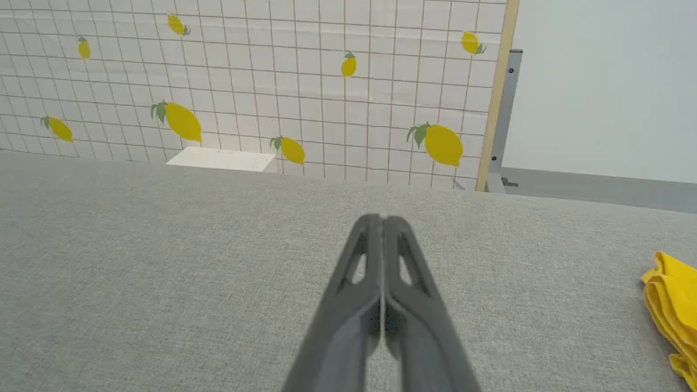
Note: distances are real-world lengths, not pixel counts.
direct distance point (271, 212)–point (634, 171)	1015 millimetres
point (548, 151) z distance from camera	1068 millimetres
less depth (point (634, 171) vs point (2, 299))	Point (2, 299)
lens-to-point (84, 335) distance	268 millimetres
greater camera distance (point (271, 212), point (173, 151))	Point (173, 151)
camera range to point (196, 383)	240 millimetres
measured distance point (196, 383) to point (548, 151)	1031 millimetres
